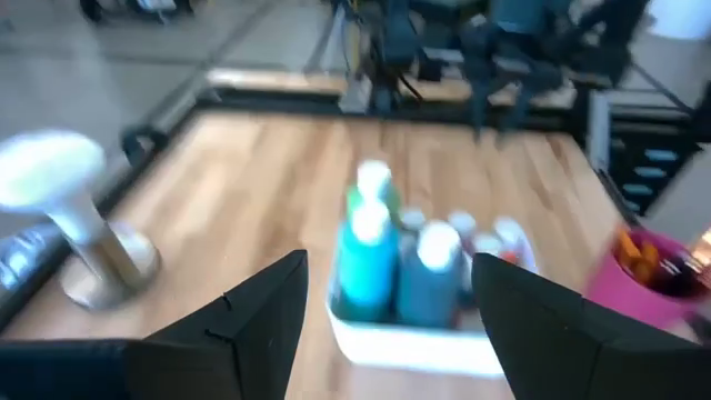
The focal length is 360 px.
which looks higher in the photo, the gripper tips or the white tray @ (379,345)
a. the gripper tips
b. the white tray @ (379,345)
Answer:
a
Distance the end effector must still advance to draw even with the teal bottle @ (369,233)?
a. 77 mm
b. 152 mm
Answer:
b
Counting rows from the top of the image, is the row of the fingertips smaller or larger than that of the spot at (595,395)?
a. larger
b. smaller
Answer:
b
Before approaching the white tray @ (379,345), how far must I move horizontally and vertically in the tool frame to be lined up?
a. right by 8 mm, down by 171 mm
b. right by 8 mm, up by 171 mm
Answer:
a
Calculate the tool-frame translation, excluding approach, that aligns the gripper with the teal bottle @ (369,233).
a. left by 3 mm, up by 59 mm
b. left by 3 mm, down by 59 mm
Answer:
b
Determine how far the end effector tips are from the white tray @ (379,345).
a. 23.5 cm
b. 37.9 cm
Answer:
a
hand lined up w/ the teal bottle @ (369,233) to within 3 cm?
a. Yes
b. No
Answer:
b
